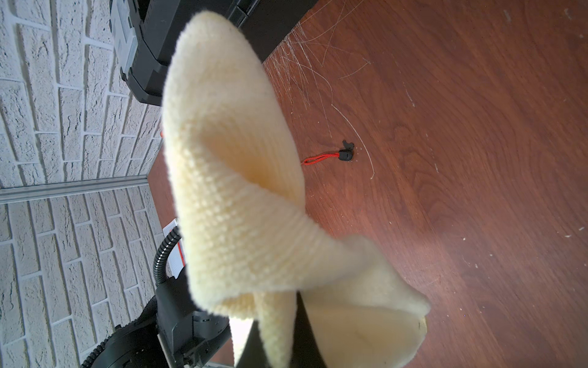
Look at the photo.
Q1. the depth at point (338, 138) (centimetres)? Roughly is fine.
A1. roughly 30 cm

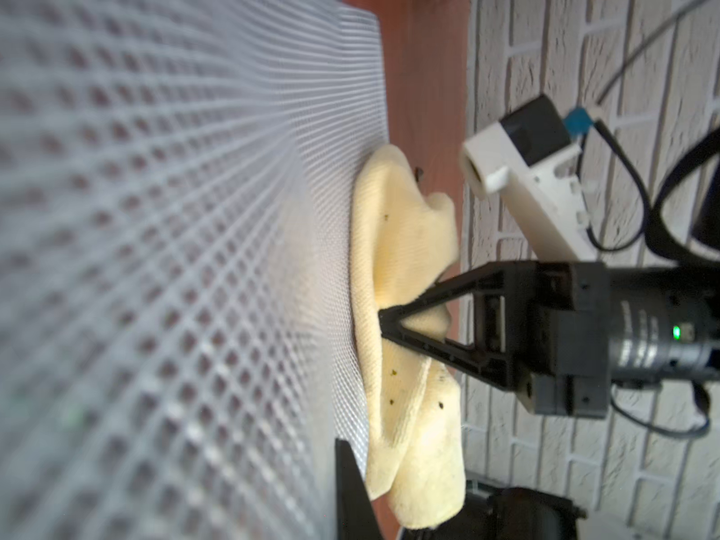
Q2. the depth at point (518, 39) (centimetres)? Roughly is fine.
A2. roughly 47 cm

